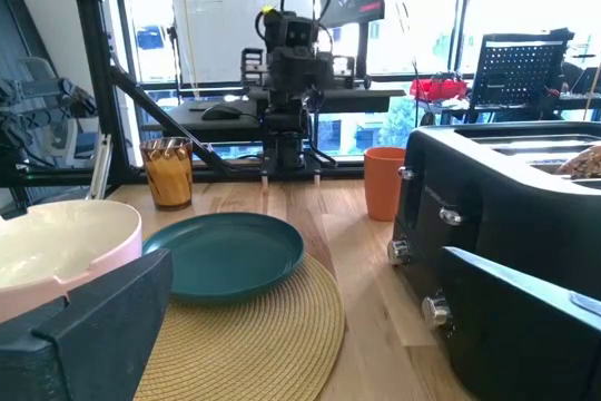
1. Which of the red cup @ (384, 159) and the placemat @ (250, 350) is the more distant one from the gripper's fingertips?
red cup
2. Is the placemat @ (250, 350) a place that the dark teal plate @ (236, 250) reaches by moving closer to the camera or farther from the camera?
closer
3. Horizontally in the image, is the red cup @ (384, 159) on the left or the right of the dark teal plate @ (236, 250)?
right
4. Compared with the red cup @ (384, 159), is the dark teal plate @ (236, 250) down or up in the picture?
down
